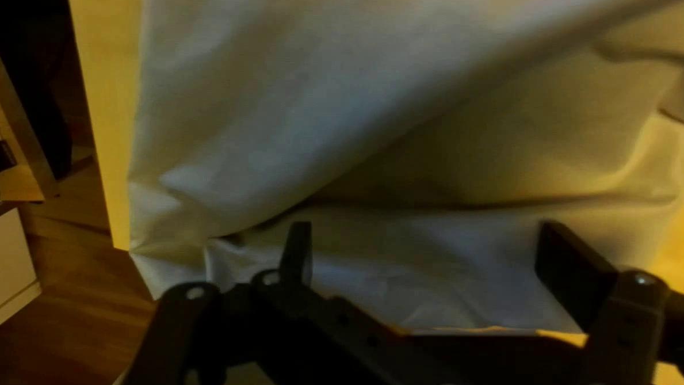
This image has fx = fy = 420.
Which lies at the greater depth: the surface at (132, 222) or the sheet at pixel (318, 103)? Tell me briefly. Looks like the surface at (132, 222).
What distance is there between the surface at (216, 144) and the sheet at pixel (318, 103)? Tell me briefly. I get 5.4 cm.
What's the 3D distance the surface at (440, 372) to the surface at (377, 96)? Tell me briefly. Straight line: 9.4 cm.
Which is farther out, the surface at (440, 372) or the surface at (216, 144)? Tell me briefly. The surface at (216, 144).
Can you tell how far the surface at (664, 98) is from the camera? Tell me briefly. Approximately 15.0 cm.
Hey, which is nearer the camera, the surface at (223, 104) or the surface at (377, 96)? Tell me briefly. Pretty sure it's the surface at (377, 96).
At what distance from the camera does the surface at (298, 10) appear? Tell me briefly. 15.1 cm from the camera.
